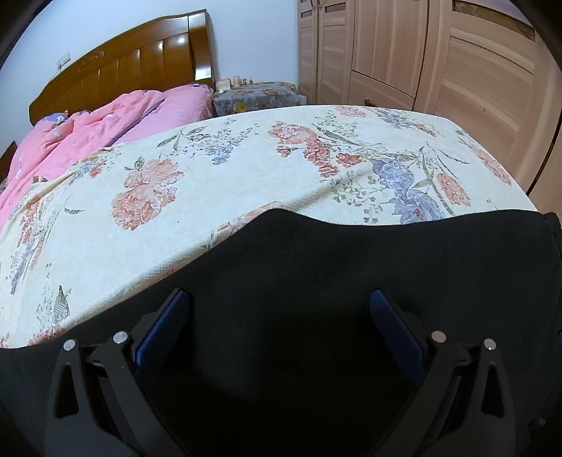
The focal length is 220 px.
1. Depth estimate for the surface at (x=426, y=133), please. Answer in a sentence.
The camera is separated from the surface at (x=426, y=133) by 26.8 cm.
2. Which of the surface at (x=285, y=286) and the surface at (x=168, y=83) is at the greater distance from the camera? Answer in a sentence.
In terms of distance to the camera, between the surface at (x=285, y=286) and the surface at (x=168, y=83) the larger belongs to the surface at (x=168, y=83).
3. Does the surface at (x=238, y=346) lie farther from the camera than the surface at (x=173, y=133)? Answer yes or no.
no
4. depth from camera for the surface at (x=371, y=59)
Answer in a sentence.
From the viewpoint of this photo, the surface at (x=371, y=59) is 54.4 cm away.
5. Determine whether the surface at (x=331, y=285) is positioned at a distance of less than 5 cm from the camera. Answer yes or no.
no
